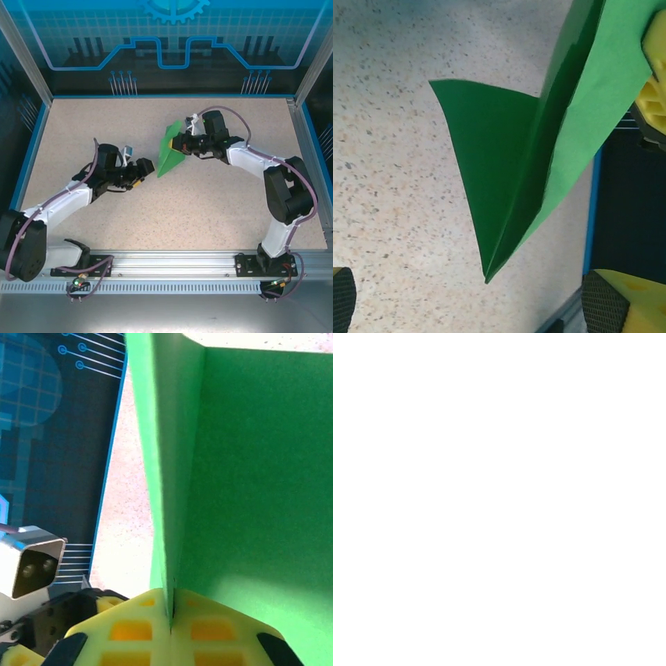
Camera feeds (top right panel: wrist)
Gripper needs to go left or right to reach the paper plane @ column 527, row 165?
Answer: right
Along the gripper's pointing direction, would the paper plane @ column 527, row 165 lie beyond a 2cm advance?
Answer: yes
